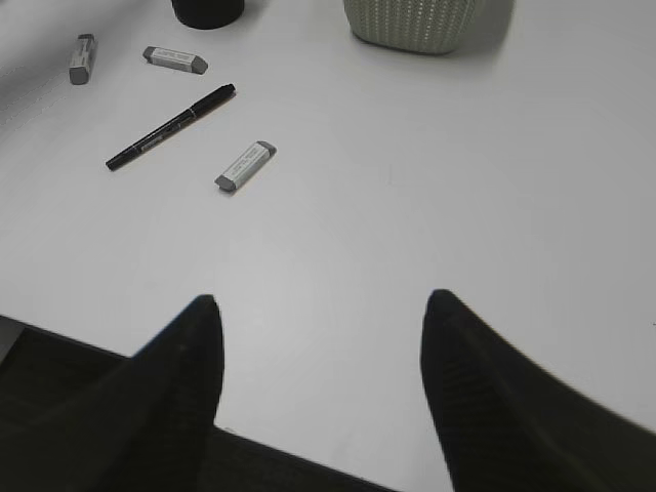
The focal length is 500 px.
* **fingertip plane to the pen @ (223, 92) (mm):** 394
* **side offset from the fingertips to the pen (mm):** left 89
